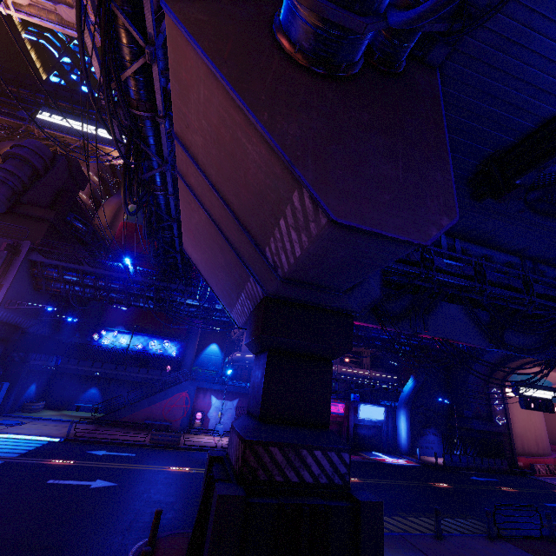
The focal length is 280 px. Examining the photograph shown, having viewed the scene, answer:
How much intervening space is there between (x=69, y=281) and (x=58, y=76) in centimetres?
8941

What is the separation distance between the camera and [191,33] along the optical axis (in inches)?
184

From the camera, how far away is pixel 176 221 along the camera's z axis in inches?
779

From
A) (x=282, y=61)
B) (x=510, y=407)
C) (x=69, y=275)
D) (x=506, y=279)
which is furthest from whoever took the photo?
(x=510, y=407)

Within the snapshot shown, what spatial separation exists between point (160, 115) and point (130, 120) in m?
1.11

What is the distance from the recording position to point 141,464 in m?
16.6

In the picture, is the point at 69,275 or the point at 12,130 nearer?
the point at 69,275

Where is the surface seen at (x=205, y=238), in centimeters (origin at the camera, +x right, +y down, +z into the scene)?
(-263, -143, 1008)

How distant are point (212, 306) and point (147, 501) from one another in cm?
1576

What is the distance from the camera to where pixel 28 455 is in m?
15.6

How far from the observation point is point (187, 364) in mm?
39844

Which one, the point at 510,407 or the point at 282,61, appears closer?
the point at 282,61

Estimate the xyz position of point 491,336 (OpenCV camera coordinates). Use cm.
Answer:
(1101, 303, 1435)

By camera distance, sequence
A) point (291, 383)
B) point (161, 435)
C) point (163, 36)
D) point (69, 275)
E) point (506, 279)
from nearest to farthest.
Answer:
point (291, 383)
point (163, 36)
point (506, 279)
point (161, 435)
point (69, 275)

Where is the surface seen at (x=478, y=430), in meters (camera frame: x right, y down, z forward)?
(21.51, 16.38, 29.86)

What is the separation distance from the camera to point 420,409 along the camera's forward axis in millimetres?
32500

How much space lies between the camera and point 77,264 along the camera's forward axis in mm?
22859

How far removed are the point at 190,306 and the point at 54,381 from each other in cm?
1890

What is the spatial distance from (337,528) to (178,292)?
2283 centimetres

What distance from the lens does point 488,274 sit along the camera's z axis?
1115 centimetres

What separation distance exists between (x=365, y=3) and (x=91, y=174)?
199ft

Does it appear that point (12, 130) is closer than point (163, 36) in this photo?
No

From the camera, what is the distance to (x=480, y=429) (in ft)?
97.3
